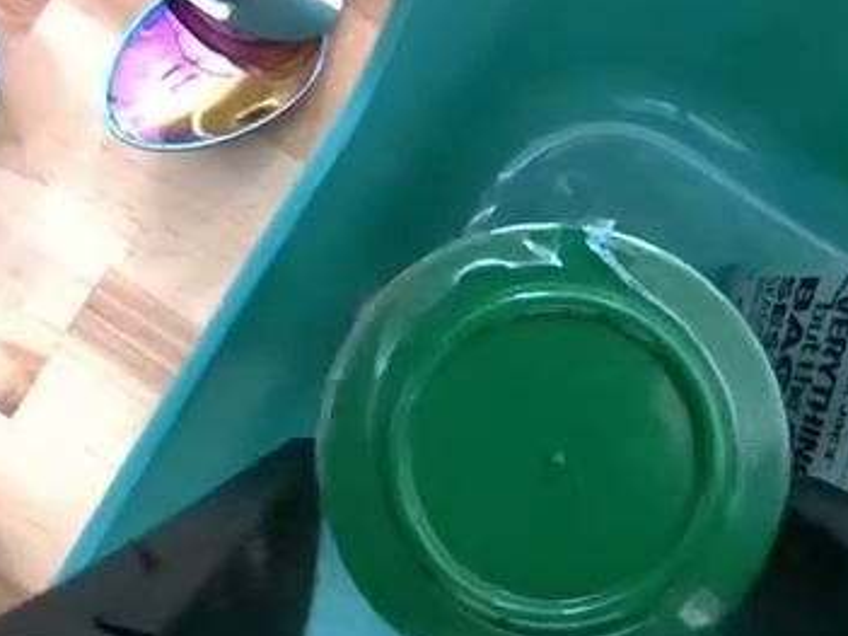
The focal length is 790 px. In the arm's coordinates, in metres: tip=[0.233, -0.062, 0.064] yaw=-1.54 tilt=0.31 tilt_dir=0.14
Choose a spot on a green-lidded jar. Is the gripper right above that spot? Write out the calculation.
Green-lidded jar: at (554, 460)
Spot straight below the gripper: (523, 479)
Offset right in the picture ≈ 0.001 m
Offset up in the picture ≈ 0.008 m
Picture right, in the arm's axes = (cos(yaw), sin(yaw)) = (cos(-1.54), sin(-1.54)) = (0.031, -1.000)
Picture up, in the arm's axes = (-sin(yaw), cos(yaw)) = (1.000, 0.031)
Move = offset right × picture right + offset up × picture up = 0.001 × (0.031, -1.000) + 0.008 × (1.000, 0.031) = (0.008, -0.001) m
Goal = tip + move = (0.233, -0.062) + (0.008, -0.001) = (0.241, -0.063) m
Distance to move = √(0.008² + (-0.001)²) = 0.008 m
Lined up (within 0.02 m)? 0.008 < 0.02, so yes
